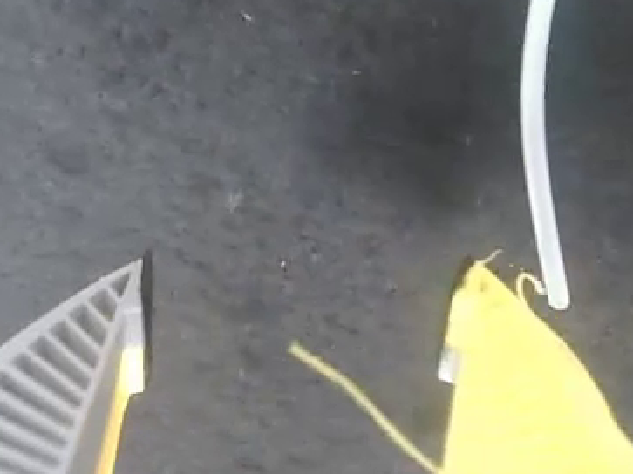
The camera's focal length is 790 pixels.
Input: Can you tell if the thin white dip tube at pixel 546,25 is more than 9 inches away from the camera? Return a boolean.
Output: false
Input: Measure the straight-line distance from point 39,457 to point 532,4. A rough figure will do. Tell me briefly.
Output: About 4 inches apart.
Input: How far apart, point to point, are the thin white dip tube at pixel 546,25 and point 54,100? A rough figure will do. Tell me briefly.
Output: About 4 inches, straight-line.
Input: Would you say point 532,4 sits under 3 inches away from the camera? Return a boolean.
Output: false
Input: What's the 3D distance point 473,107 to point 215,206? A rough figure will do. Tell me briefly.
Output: Somewhere around 2 inches.
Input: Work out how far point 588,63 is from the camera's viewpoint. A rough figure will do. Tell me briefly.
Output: It's about 5 inches away.
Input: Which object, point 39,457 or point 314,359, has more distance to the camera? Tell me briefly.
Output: Point 314,359 is more distant.
